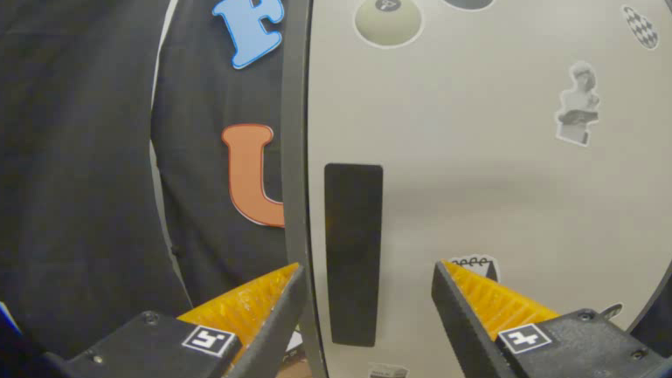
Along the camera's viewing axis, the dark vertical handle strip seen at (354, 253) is 0.19 m out.
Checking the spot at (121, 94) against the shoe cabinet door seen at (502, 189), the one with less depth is the shoe cabinet door seen at (502, 189).
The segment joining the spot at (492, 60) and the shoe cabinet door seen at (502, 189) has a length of 0.10 m.
